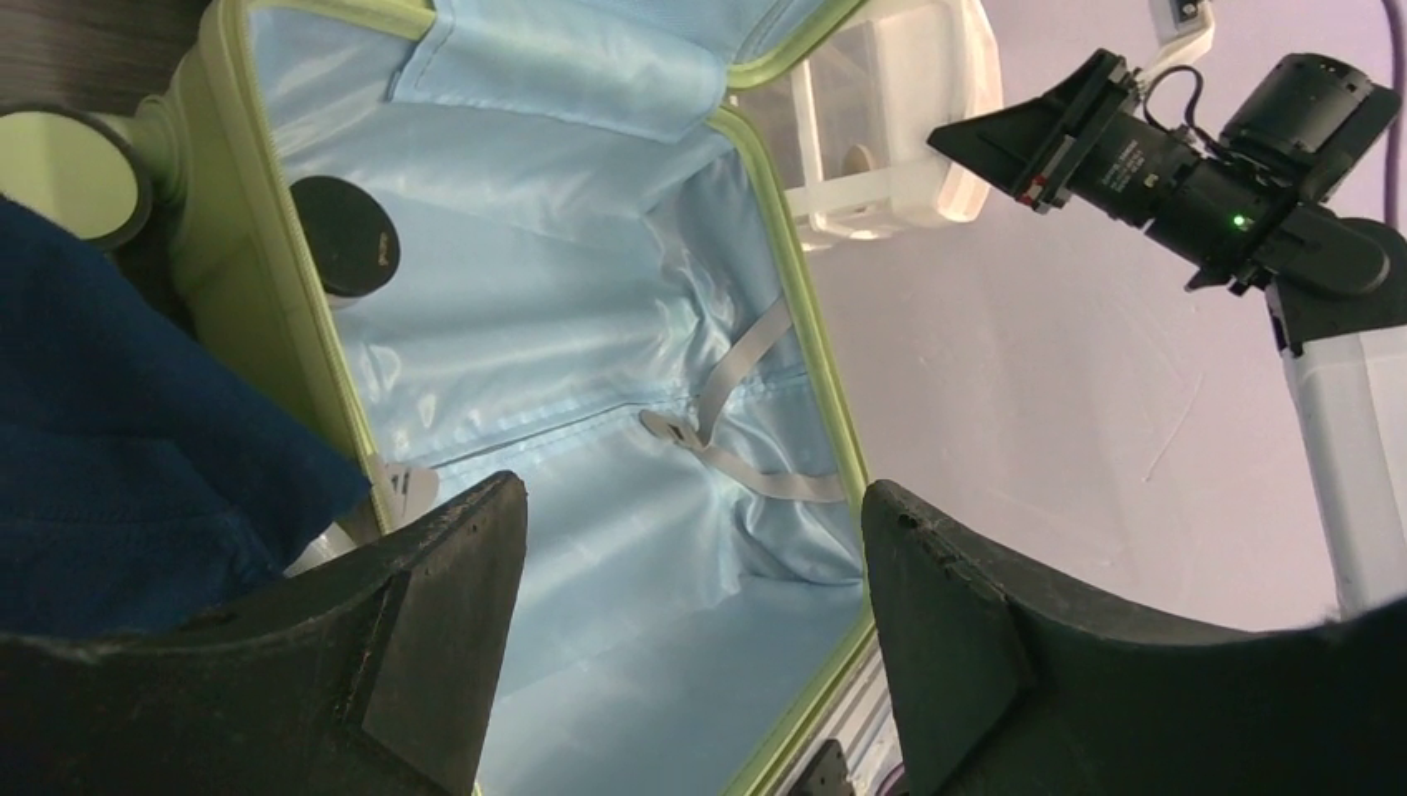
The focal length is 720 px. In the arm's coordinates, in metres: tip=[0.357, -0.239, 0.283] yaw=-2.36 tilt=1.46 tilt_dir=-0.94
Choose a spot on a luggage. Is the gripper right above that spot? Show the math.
Luggage: at (490, 269)
Spot straight below the gripper: (181, 636)
Error right in the image: about 0.095 m
Error up in the image: about 0.242 m
Image right, in the arm's axes = (cos(yaw), sin(yaw)) = (cos(-2.36), sin(-2.36)) = (-0.710, -0.704)
Image up, in the arm's axes = (-sin(yaw), cos(yaw)) = (0.704, -0.710)
Move = error right * image right + error up * image up = 0.095 * (-0.710, -0.704) + 0.242 * (0.704, -0.710) = (0.103, -0.239) m
Target = tip + move = (0.357, -0.239) + (0.103, -0.239) = (0.460, -0.478) m
Length of the move = sqrt(0.103^2 + (-0.239)^2) = 0.260 m
Lined up (within 0.02 m)? 0.260 >= 0.02, so no
